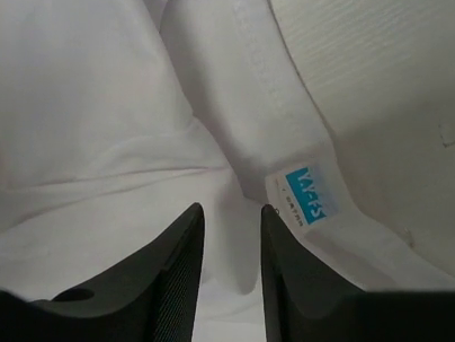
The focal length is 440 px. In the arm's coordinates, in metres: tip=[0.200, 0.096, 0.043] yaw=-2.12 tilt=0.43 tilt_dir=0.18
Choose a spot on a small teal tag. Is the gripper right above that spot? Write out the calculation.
Small teal tag: pixel (301, 194)
Spot straight below the gripper: (258, 166)
Offset right in the image ≈ 0.018 m
Offset up in the image ≈ -0.007 m
Image right, in the arm's axes = (cos(yaw), sin(yaw)) = (cos(-2.12), sin(-2.12)) = (-0.522, -0.853)
Image up, in the arm's axes = (-sin(yaw), cos(yaw)) = (0.853, -0.522)
Move = offset right · image right + offset up · image up = 0.018 · (-0.522, -0.853) + (-0.007) · (0.853, -0.522) = (-0.015, -0.012) m
New position = tip + move = (0.200, 0.096) + (-0.015, -0.012) = (0.185, 0.084) m
Distance to move = √((-0.015)² + (-0.012)²) = 0.019 m
Lined up (within 0.02 m)? 0.019 < 0.02, so yes
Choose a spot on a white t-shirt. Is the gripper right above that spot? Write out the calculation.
White t-shirt: pixel (60, 55)
Spot straight below the gripper: (258, 166)
Offset right in the image ≈ -0.079 m
Offset up in the image ≈ 0.036 m
Image right, in the arm's axes = (cos(yaw), sin(yaw)) = (cos(-2.12), sin(-2.12)) = (-0.522, -0.853)
Image up, in the arm's axes = (-sin(yaw), cos(yaw)) = (0.853, -0.522)
Move = offset right · image right + offset up · image up = -0.079 · (-0.522, -0.853) + 0.036 · (0.853, -0.522) = (0.072, 0.049) m
New position = tip + move = (0.200, 0.096) + (0.072, 0.049) = (0.272, 0.145) m
Distance to move = √(0.072² + 0.049²) = 0.087 m
Lined up (within 0.02 m)? 0.087 ≥ 0.02, so no
